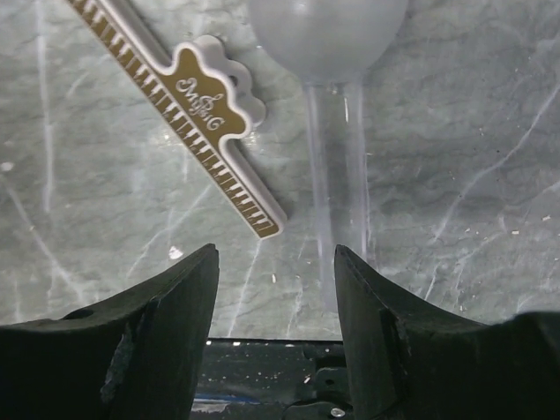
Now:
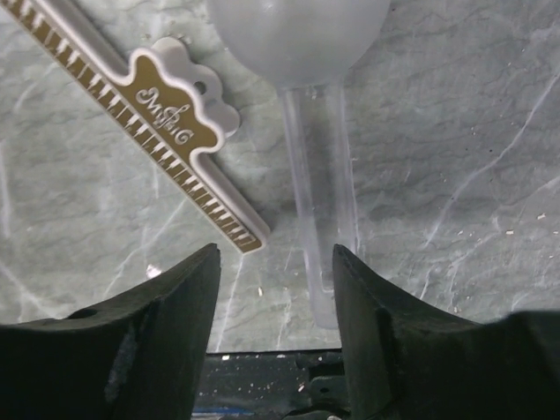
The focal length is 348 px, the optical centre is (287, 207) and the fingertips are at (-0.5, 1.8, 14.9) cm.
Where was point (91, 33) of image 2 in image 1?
[141, 29]
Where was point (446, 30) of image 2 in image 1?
[458, 37]
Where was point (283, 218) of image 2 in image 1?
[300, 207]
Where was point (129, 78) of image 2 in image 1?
[171, 69]
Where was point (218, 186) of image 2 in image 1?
[242, 172]
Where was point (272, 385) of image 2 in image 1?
[279, 375]
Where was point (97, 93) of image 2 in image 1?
[141, 82]
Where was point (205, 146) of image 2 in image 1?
[234, 133]
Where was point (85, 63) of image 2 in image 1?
[134, 55]
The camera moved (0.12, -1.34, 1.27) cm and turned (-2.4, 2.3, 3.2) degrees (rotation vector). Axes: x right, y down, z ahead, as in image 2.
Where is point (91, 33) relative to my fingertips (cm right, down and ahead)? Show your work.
Same point in image 1: (141, 29)
Lens distortion: small
Without the rotation = (141, 29) rotated by (2.4, -2.3, -3.2) degrees = (110, 16)
Shift in x = 110 - 91 = 19 px
Pixels from centre = 110 - 287 = -177 px
Depth = (focal length * move right - pixels from centre * move ahead) / shift = (348 * 0.12 - (-177) * 1.27) / 19 = (41.76 - (-224.79)) / 19 = 266.55 / 19 = 14.0 cm
Right of the camera: about -8.0 cm
Down from the camera: about -7.1 cm
Offset = (right, down, depth) - fingertips = (-8.0, -7.1, 14.0) - (-0.5, 1.8, 14.9) = (-7.5, -8.9, -0.9) cm
Between the fingers? no
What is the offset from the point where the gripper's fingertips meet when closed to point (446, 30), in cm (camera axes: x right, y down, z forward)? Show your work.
Same point in image 1: (458, 37)
Lens distortion: small
Without the rotation = (458, 37) rotated by (2.4, -2.3, -3.2) degrees = (434, 13)
Shift in y = 13 - 30 = -17 px
Pixels from centre = 13 - 207 = -194 px
Depth = (focal length * move down - pixels from centre * move ahead) / shift = (348 * (-1.34) - (-194) * 1.27) / (-17) = (-466.32 - (-246.38)) / (-17) = -219.94 / (-17) = 12.9 cm
Right of the camera = (x - centre x) * depth / focal length = (446 - 287) * 12.9 / 348 = 5.9 cm
Down from the camera = (y - centre y) * depth / focal length = (30 - 207) * 12.9 / 348 = -6.6 cm
Offset = (right, down, depth) - fingertips = (5.9, -6.6, 12.9) - (-0.5, 1.8, 14.9) = (6.4, -8.4, -2.0) cm
Between the fingers? no
